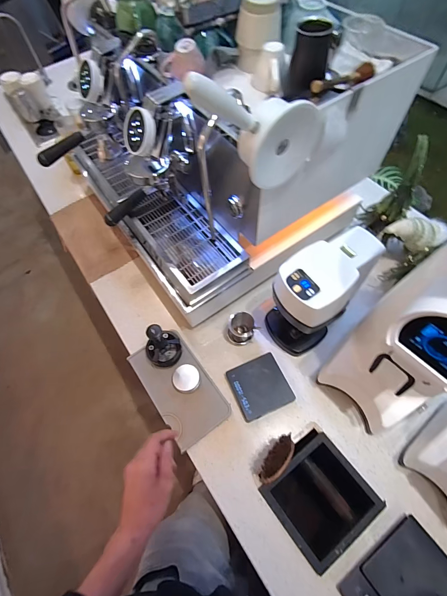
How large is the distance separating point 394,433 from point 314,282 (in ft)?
1.235

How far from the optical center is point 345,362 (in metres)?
0.655

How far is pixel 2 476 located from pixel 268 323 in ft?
4.497

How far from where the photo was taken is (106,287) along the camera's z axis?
2.733 ft

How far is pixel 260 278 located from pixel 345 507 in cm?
52.5

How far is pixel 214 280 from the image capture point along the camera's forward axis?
2.188 feet

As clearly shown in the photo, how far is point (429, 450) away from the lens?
56.9cm

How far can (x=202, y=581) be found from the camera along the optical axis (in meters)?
0.466

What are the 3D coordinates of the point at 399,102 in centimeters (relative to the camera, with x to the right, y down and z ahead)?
(32.7, -36.3, 57.3)

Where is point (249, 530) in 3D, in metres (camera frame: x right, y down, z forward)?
(0.049, 0.446, 0.568)

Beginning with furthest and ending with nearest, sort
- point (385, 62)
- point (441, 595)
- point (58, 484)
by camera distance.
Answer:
1. point (58, 484)
2. point (385, 62)
3. point (441, 595)

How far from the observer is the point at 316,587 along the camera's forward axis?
0.526m

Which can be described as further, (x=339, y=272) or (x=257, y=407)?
(x=257, y=407)

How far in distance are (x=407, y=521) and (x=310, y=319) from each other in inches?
15.81

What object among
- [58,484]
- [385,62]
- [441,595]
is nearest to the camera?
[441,595]

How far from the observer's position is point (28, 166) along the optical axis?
3.351ft

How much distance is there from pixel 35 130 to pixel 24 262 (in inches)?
33.55

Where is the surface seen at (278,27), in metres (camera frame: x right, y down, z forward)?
(0.098, -0.487, 0.547)

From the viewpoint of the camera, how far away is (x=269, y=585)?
53.4 centimetres

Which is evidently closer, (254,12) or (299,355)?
(254,12)

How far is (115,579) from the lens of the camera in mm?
369

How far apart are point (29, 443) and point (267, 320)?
1.292 metres

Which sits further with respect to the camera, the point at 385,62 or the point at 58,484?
the point at 58,484
